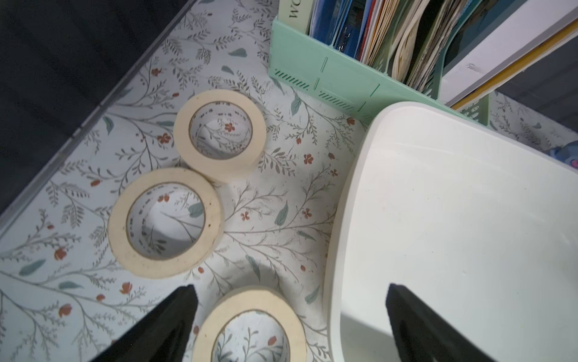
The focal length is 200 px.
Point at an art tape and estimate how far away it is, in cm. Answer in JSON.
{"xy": [219, 130], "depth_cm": 30.2}
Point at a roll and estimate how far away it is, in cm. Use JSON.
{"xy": [259, 299], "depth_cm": 21.7}
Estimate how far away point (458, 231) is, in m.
0.319
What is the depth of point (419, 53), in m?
0.269
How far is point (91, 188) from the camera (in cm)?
25.2
